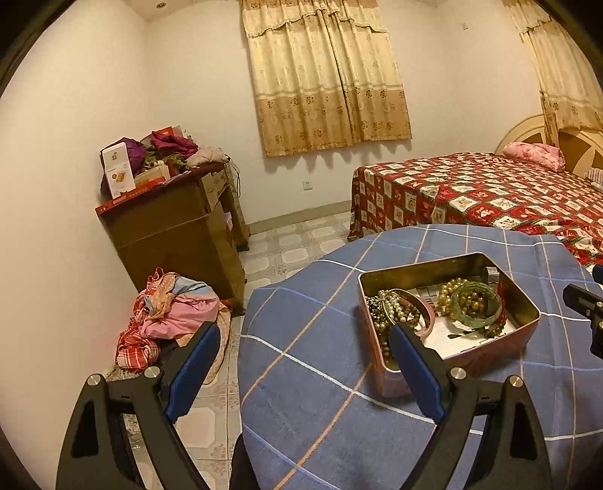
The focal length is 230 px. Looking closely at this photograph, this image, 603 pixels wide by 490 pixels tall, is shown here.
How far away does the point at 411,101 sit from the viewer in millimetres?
1910

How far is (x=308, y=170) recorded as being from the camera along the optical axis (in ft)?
7.125

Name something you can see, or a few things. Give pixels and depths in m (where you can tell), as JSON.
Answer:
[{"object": "red patterned cover", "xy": [490, 192], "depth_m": 0.579}, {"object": "green bangle", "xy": [458, 313]}, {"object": "blue checked cloth", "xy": [320, 358], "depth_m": 0.240}, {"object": "pink bangle", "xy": [428, 315]}, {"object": "open pink tin box", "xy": [524, 332]}]

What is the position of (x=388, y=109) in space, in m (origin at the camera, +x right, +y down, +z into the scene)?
(0.856, -1.535, 1.885)

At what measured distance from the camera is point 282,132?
1893mm

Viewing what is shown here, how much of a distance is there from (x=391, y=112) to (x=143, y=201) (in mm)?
2313

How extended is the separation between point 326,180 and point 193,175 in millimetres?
1584

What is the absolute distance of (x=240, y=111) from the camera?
1.767m

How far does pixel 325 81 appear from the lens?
5.570 ft

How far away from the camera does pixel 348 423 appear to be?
0.170 m

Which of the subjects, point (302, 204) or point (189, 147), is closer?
point (189, 147)

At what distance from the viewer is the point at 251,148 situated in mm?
1966

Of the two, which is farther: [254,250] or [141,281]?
[254,250]

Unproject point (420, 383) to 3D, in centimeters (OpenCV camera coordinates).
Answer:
(4.5, 4.8, 7.2)

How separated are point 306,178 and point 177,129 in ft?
4.309

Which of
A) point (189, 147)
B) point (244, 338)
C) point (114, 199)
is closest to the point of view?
point (244, 338)

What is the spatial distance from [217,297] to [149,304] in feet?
1.155

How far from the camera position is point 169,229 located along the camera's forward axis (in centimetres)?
98.9
